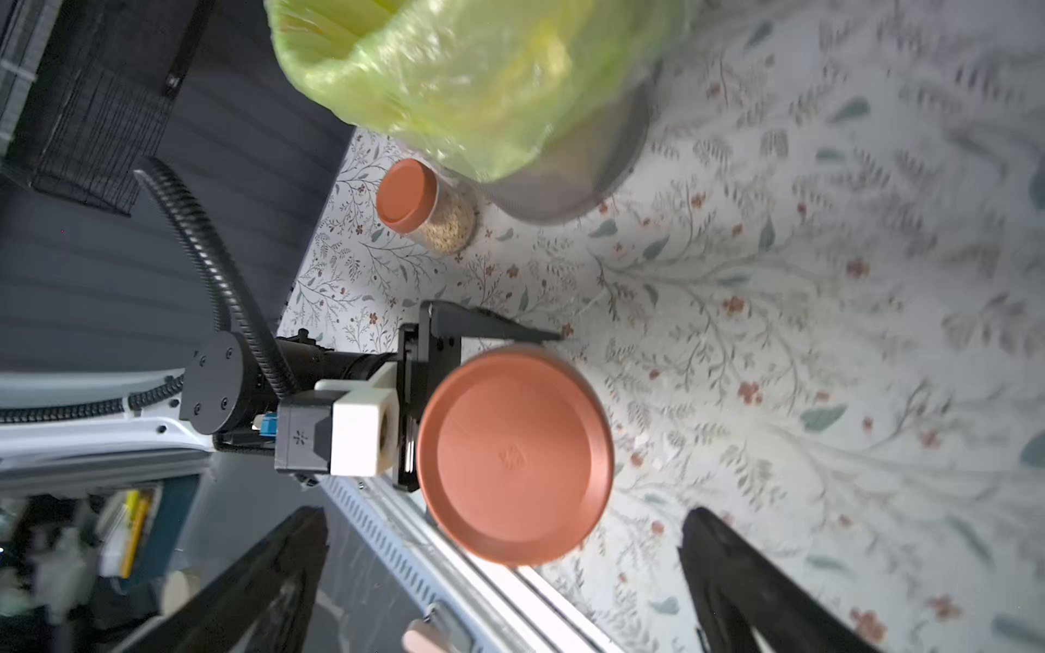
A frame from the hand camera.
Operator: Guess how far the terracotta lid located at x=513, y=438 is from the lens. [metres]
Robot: Its depth is about 0.150 metres.
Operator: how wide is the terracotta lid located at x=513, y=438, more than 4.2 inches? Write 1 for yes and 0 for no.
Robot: 0
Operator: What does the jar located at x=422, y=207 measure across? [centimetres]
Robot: About 7.7 centimetres, judging by the image.
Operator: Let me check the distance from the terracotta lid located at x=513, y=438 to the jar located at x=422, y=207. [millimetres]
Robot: Just about 338 millimetres.
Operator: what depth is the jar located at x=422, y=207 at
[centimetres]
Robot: It's 42.6 centimetres away.
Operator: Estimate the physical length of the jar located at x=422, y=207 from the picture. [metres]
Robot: I'd guess 0.127 metres.
